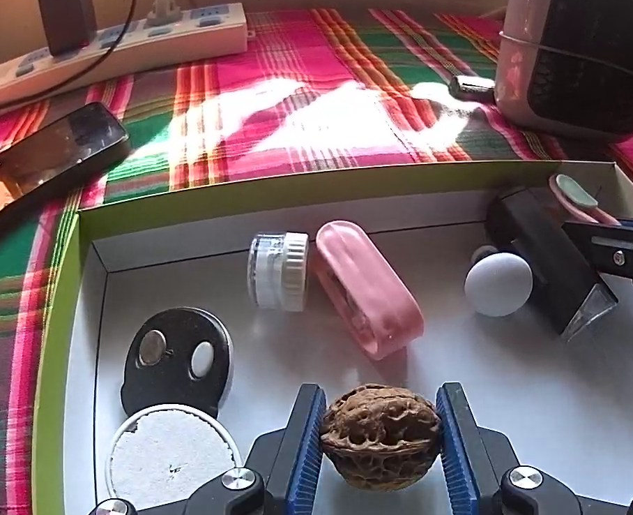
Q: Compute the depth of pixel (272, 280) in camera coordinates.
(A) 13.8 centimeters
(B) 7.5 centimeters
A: A
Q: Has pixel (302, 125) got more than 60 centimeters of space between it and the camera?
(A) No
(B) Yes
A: A
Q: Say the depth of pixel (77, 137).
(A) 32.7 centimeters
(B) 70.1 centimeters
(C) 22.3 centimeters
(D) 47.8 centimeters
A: C
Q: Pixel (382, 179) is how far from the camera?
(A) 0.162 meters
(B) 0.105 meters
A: A
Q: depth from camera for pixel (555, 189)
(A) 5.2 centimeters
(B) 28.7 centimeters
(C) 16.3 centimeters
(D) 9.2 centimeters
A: C
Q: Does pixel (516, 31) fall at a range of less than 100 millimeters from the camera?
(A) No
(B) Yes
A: A
